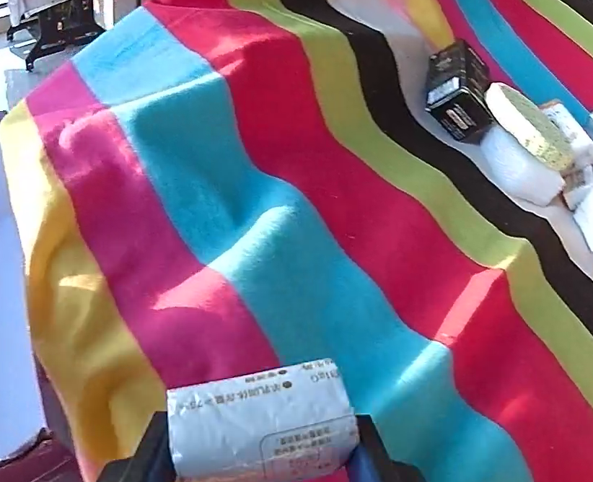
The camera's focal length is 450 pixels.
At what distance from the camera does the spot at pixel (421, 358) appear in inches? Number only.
6.5
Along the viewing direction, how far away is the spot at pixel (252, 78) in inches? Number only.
9.6
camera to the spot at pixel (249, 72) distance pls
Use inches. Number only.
9.5
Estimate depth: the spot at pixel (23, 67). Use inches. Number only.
59.9
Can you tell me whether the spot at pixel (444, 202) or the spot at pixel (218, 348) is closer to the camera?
spot at pixel (218, 348)
